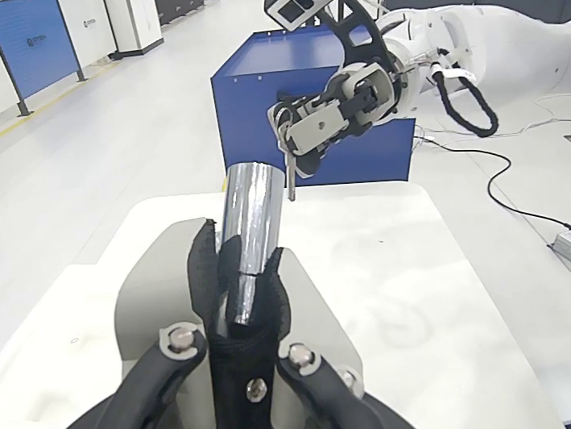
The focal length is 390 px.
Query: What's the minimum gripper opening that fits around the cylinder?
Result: 19 millimeters
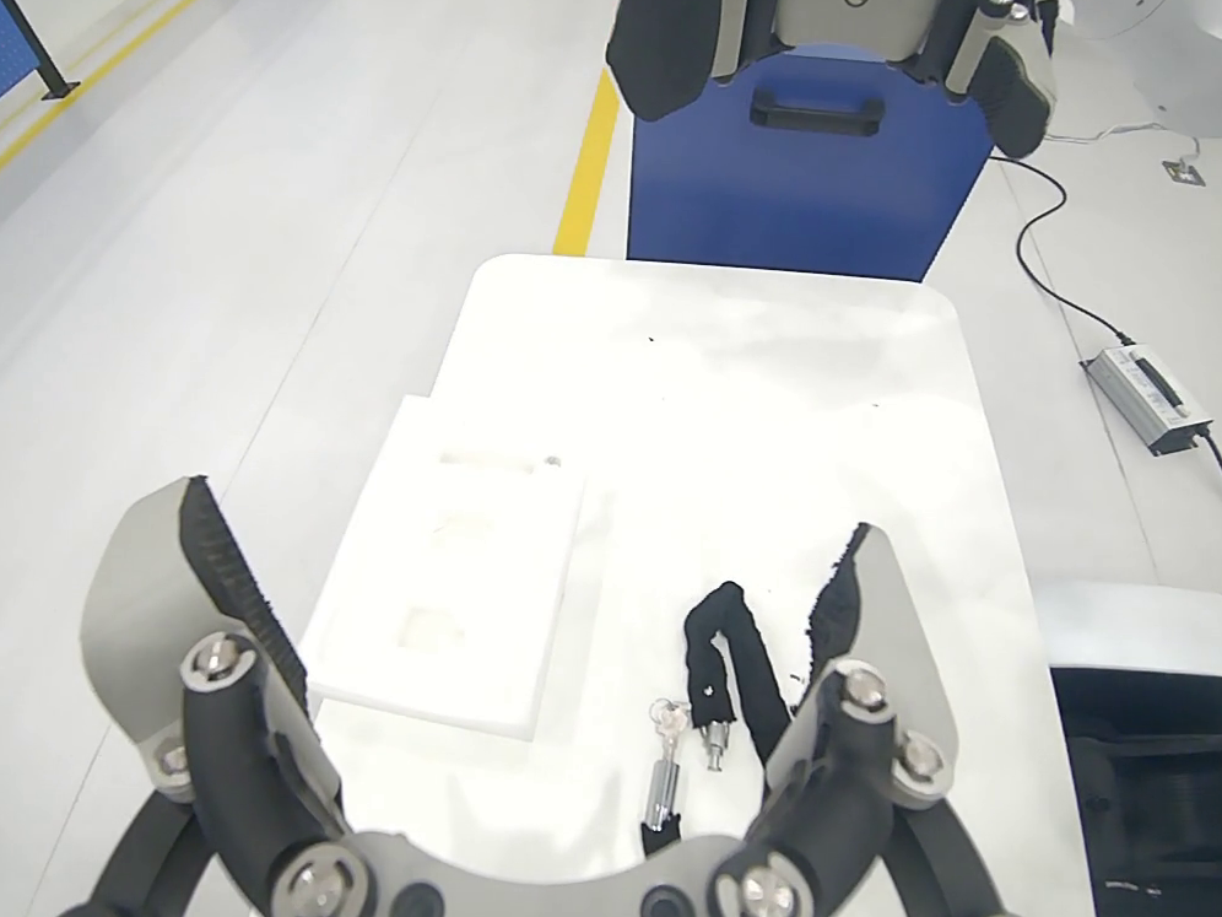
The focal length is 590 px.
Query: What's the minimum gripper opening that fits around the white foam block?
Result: 199 millimeters
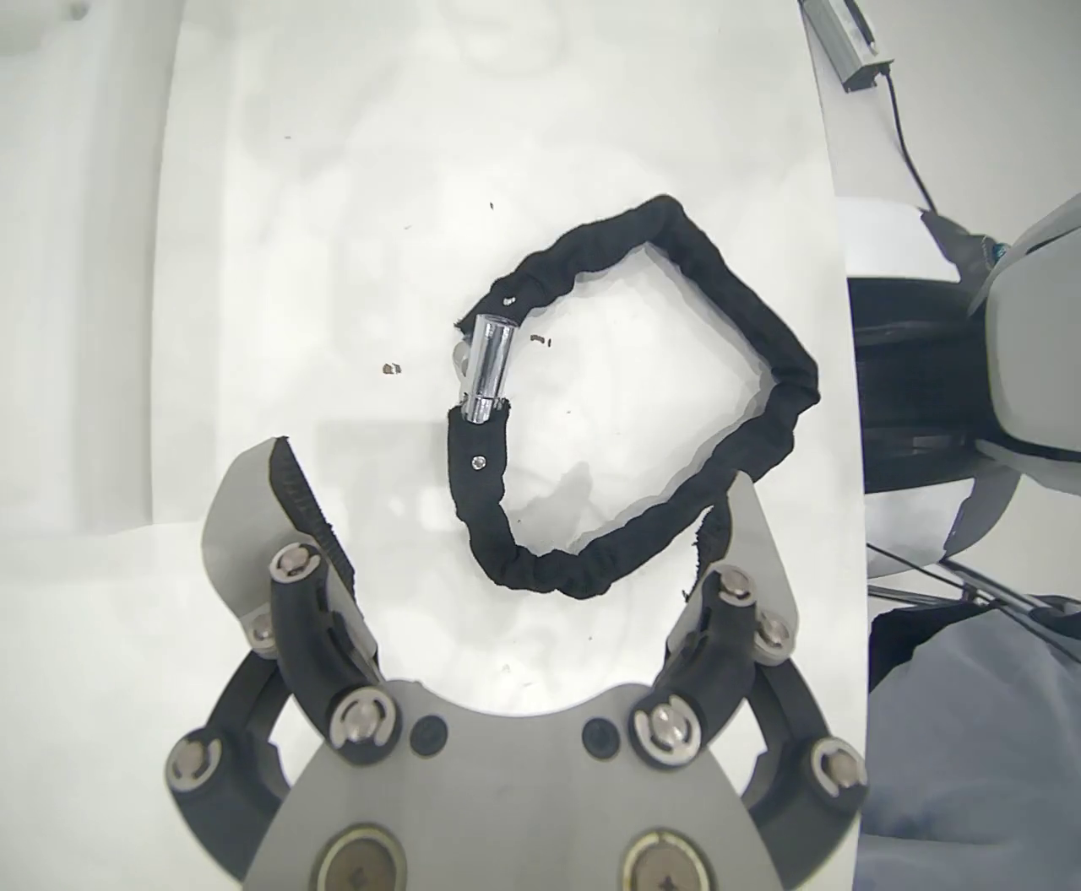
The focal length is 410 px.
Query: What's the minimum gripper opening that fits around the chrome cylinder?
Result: 19 millimeters
